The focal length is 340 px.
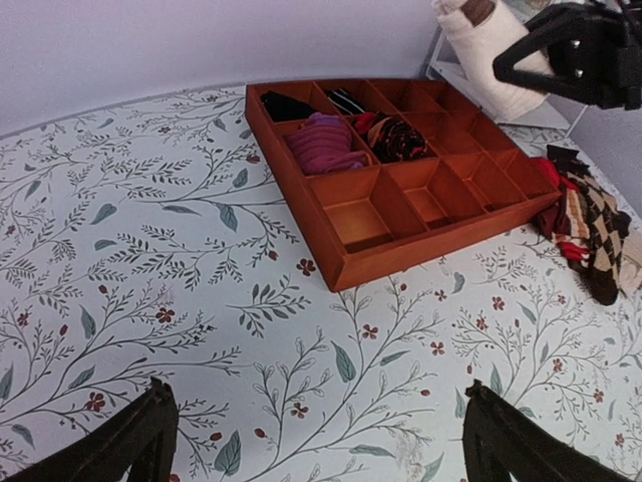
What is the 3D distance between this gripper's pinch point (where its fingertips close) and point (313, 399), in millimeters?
155

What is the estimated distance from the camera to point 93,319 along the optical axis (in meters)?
0.23

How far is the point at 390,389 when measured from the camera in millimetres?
245

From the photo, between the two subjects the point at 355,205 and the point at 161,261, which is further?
the point at 355,205

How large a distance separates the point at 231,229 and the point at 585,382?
0.40 metres

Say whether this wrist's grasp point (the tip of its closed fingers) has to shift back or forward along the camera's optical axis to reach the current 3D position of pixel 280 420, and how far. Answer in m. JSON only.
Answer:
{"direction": "forward", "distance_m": 0.125}

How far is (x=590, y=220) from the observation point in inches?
14.83

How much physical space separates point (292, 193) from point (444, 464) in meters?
0.27

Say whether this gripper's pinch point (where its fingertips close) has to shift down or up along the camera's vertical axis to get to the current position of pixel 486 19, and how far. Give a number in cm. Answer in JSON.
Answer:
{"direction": "up", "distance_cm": 18.6}

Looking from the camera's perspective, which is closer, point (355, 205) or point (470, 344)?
point (470, 344)

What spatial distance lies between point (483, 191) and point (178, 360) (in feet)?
1.29

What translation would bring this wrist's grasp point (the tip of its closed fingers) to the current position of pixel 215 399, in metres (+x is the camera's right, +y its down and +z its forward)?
(-0.074, 0.065, 0.126)

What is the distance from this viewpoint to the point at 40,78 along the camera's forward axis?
0.34 m

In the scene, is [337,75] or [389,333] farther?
[337,75]

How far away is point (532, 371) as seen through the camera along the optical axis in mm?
268

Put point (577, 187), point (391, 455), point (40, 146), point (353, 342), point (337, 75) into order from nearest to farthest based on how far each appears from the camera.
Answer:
point (391, 455), point (353, 342), point (40, 146), point (577, 187), point (337, 75)

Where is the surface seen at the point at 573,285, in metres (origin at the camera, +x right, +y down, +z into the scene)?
(0.320, 0.062, 0.344)

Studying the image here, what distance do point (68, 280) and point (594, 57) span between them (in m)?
0.45

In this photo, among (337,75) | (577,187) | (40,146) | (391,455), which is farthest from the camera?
(337,75)

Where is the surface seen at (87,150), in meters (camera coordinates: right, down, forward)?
(-0.284, -0.106, 0.349)

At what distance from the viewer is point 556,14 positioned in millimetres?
168

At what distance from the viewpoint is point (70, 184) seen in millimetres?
313

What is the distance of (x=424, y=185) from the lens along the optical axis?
1.268 ft

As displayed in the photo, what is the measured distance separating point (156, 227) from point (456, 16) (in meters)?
0.30

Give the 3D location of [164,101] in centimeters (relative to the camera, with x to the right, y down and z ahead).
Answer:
(-21.8, -19.0, 42.6)

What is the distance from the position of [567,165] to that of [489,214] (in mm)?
321

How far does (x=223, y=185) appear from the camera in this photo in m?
0.34
